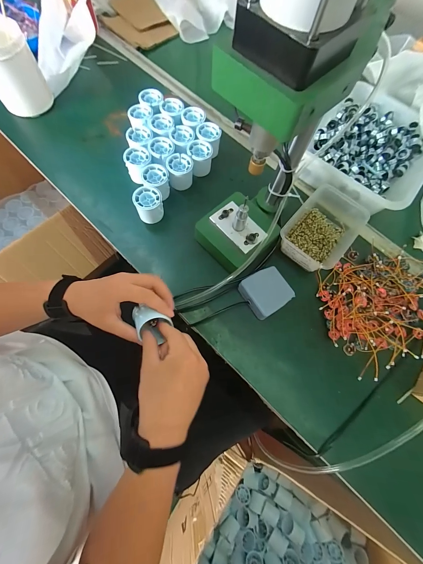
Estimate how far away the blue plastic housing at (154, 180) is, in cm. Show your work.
Opposite edges: (162, 166), (162, 200)
Physical size ≈ 7.2 cm
Apparent size = 200 − 166 = 34 px
Focal length ≈ 240 px
Depth = focal length × physical size ÷ apparent size = 240 × 7.2 ÷ 34 = 50.8 cm
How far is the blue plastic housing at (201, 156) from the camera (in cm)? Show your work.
Opposite edges: (198, 139), (198, 177)
Physical size ≈ 8.4 cm
Apparent size = 177 − 139 = 38 px
Depth = focal length × physical size ÷ apparent size = 240 × 8.4 ÷ 38 = 53.1 cm
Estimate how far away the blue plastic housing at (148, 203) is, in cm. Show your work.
Opposite edges: (147, 186), (147, 224)
Physical size ≈ 7.7 cm
Apparent size = 224 − 186 = 38 px
Depth = focal length × physical size ÷ apparent size = 240 × 7.7 ÷ 38 = 48.6 cm
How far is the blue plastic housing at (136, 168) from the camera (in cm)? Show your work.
Opposite edges: (139, 147), (139, 184)
Physical size ≈ 8.1 cm
Apparent size = 184 − 147 = 37 px
Depth = focal length × physical size ÷ apparent size = 240 × 8.1 ÷ 37 = 52.5 cm
